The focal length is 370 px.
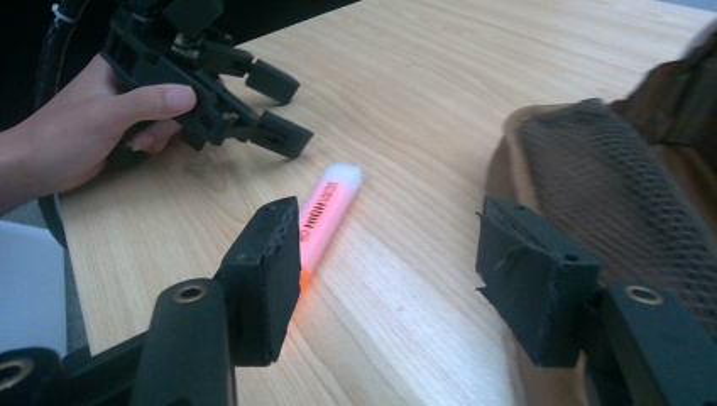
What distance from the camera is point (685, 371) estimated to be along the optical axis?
4.9 centimetres

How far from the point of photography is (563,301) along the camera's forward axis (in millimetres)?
70

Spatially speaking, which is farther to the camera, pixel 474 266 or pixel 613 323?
pixel 474 266

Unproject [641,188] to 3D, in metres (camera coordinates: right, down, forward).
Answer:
(0.120, -0.006, 0.154)

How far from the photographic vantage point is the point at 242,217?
0.236 metres

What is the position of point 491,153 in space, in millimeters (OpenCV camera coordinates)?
(93, -35, 257)

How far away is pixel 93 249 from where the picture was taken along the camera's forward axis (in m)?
0.228

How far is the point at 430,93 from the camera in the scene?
31.7 cm

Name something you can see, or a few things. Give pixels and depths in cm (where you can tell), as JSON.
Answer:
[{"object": "pen", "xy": [327, 219], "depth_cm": 21.2}, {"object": "mesh pocket", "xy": [611, 188]}]

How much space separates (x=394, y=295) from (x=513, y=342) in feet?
0.192

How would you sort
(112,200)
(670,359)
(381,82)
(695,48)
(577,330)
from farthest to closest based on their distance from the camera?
1. (381,82)
2. (112,200)
3. (695,48)
4. (577,330)
5. (670,359)

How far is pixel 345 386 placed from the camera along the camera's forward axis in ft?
0.525

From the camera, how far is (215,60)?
0.271 meters

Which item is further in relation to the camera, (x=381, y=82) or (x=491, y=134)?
(x=381, y=82)

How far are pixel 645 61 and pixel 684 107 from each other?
0.168 meters

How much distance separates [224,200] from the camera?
24.8 cm

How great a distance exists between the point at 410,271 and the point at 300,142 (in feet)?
0.396

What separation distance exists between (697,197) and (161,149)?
341 mm
